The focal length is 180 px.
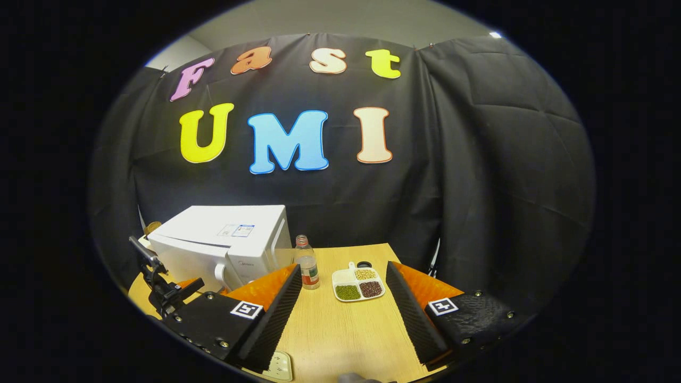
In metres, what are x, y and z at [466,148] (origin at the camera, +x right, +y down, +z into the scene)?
(0.543, -0.232, 0.567)

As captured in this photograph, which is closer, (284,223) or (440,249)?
(284,223)

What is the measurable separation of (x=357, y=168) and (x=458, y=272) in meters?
0.736

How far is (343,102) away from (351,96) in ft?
0.186

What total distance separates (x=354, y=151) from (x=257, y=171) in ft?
1.420

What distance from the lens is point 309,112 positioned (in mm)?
650

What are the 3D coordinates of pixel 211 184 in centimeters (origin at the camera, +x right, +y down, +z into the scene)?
(-61.4, -6.1, 63.0)

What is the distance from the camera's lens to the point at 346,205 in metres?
0.753

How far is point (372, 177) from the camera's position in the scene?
74.3cm

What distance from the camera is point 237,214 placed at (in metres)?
0.465

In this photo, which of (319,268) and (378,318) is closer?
(378,318)

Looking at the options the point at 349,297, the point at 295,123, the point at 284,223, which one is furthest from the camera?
the point at 295,123

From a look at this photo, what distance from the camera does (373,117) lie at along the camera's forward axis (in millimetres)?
691

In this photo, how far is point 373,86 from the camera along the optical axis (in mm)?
662

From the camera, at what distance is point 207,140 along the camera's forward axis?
0.571 m

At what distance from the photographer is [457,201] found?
0.614m

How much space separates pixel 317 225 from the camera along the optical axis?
0.758 metres

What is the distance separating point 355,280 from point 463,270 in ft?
1.754

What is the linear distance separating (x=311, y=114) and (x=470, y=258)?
102.2cm

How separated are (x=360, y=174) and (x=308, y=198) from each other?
0.851 feet

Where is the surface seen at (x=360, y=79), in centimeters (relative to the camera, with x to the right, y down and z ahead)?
(9.1, -64.5, 64.7)

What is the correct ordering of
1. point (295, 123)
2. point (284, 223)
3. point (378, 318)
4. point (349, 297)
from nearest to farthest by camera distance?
point (378, 318) → point (349, 297) → point (284, 223) → point (295, 123)
